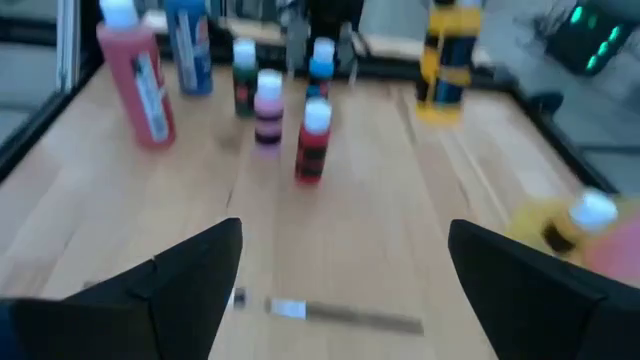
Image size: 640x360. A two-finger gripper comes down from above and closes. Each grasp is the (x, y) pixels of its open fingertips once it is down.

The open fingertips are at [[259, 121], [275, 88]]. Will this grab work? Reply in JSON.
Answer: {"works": true}

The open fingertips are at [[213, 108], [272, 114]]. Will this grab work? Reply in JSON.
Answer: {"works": false, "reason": "slips"}

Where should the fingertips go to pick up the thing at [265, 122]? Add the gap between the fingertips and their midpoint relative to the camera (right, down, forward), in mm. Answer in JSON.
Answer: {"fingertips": [[243, 108], [292, 99]], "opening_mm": 60, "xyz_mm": [-57, -84, 371]}

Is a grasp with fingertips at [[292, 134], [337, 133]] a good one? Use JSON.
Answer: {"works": true}

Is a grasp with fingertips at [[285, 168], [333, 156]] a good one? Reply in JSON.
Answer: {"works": false, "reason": "misses"}

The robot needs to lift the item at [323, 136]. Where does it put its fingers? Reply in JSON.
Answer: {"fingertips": [[291, 129], [338, 136]]}

